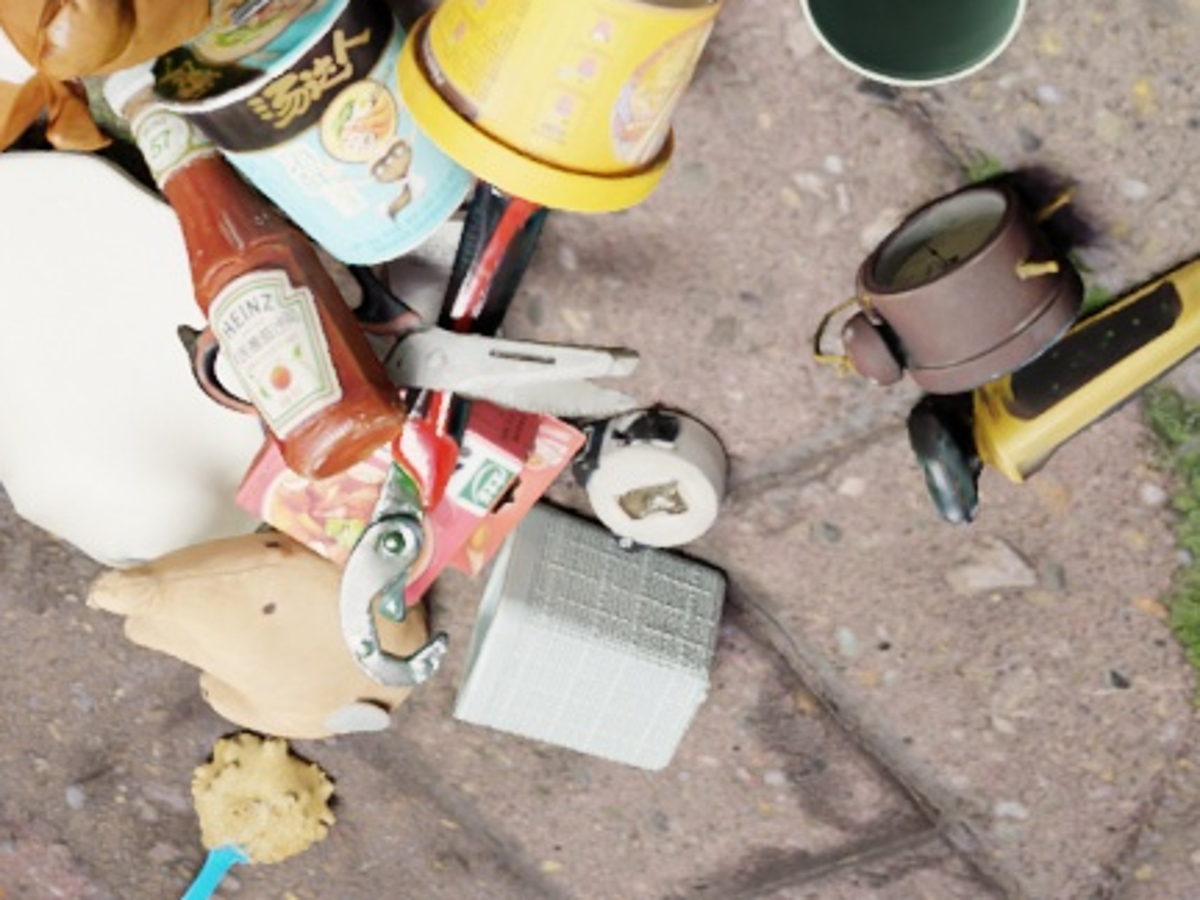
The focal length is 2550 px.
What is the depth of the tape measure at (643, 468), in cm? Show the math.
Edge pixels: (574, 468), (729, 468)
Actual size across the view ≈ 7.4 cm
Size in the image = 729 - 574 = 155 px
Distance from the camera = focal length × actual size / size in the image = 2550 × 7.4 / 155 = 121.7 cm
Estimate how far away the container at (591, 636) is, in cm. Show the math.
Edge pixels: (479, 598), (714, 662)
Actual size across the view ≈ 12.1 cm
Size in the image = √((714 - 479)² + (662 - 598)²) = 244 px
Distance from the camera = focal length × actual size / size in the image = 2550 × 12.1 / 244 = 126.5 cm
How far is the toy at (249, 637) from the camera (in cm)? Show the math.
Edge pixels: (174, 553), (381, 728)
Actual size across the view ≈ 13.6 cm
Size in the image = √((381 - 174)² + (728 - 553)²) = 271 px
Distance from the camera = focal length × actual size / size in the image = 2550 × 13.6 / 271 = 128.0 cm
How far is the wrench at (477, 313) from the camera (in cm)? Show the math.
Edge pixels: (535, 203), (378, 682)
Actual size across the view ≈ 22.7 cm
Size in the image = √((535 - 378)² + (682 - 203)²) = 504 px
Distance from the camera = focal length × actual size / size in the image = 2550 × 22.7 / 504 = 114.9 cm
